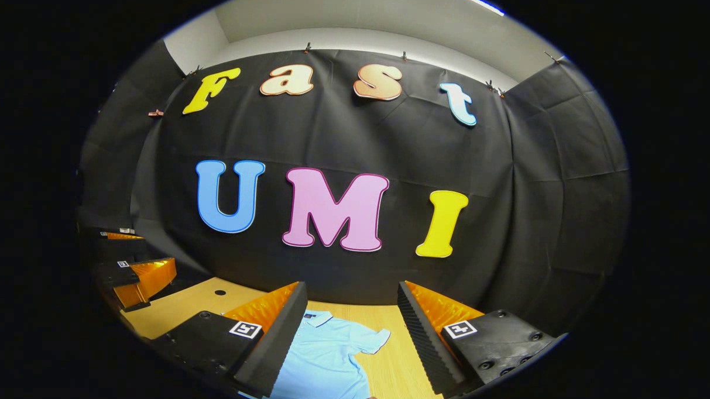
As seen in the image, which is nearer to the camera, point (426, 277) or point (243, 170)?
point (243, 170)

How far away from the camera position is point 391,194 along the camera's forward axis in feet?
2.059

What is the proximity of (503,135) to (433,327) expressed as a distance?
1012 millimetres

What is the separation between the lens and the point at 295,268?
24.42 inches

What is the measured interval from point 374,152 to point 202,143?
2.269 ft

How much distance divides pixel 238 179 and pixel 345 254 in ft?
1.578

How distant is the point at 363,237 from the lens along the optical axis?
24.47 inches

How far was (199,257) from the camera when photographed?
1.906 feet

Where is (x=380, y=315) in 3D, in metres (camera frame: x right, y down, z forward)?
(0.098, 0.487, 0.574)

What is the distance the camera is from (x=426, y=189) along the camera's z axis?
0.633 m

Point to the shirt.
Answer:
(322, 360)

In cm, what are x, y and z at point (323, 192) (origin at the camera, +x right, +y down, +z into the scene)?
(-10.0, -2.5, 59.9)

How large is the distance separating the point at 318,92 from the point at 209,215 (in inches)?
26.25

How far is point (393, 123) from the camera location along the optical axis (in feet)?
2.024

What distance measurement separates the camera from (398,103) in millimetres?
622

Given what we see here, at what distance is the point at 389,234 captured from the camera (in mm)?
632
